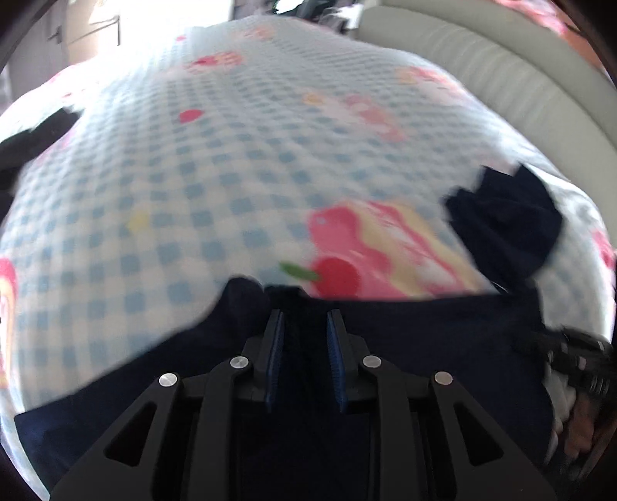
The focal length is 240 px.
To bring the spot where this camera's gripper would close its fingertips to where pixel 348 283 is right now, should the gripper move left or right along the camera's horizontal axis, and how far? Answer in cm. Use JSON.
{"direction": "right", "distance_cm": 2.7}

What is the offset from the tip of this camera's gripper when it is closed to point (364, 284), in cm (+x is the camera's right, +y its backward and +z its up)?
(3.7, -1.0, 1.7)

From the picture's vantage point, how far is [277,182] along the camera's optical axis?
6.93 inches

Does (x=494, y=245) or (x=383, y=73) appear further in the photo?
(x=383, y=73)

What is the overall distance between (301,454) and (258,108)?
32.6cm

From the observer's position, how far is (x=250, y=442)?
0.080 m

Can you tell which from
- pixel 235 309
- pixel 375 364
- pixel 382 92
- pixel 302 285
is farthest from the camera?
pixel 382 92

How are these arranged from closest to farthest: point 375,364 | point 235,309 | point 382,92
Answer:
1. point 375,364
2. point 235,309
3. point 382,92

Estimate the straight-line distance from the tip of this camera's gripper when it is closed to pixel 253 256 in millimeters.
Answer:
46

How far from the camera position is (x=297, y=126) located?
0.233m

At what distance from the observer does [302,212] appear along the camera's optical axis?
0.164 meters

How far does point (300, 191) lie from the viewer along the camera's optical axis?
175 millimetres

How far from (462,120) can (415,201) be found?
1.005ft

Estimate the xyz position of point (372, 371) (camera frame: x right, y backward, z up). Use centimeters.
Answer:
(2.3, -7.0, -3.9)

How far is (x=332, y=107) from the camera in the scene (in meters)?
0.285

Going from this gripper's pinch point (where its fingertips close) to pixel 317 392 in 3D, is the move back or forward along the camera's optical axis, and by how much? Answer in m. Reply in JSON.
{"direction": "back", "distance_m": 0.033}

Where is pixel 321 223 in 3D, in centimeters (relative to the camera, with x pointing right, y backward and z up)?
(1.2, -16.2, 2.2)

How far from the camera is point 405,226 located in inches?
6.85

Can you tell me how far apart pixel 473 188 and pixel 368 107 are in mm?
202

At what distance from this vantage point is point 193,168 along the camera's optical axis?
0.172 meters

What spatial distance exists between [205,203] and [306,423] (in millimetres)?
148

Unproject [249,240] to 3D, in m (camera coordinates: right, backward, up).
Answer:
(-0.033, -0.143, 0.009)

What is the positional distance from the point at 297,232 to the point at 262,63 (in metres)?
0.461

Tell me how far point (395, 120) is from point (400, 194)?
0.195 m

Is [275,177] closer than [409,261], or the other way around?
[409,261]

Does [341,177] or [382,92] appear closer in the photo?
[341,177]

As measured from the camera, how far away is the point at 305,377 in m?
0.100
